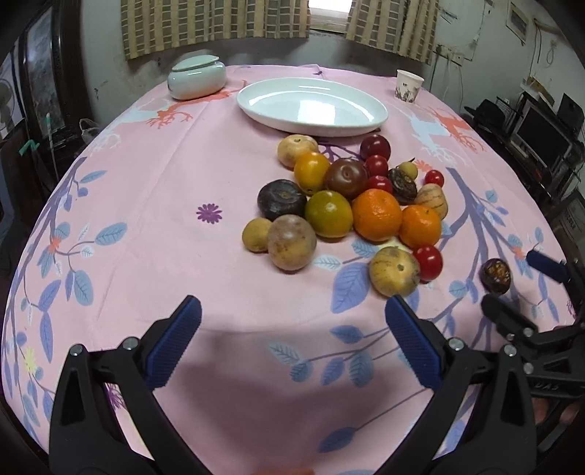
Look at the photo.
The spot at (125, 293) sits 0.143 m from the camera.
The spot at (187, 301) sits 0.098 m from the camera.
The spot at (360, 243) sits 0.195 m from the camera.
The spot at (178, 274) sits 0.163 m from the camera.
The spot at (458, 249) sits 0.196 m from the camera.
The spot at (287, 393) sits 0.117 m from the camera.
